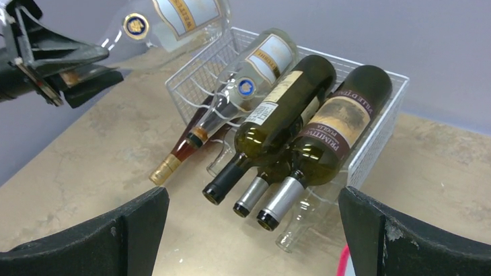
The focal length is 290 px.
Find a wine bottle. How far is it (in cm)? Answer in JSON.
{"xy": [321, 147], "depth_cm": 37.1}
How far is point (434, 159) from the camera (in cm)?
53.1
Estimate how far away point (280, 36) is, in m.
0.50
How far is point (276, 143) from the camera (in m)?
0.41
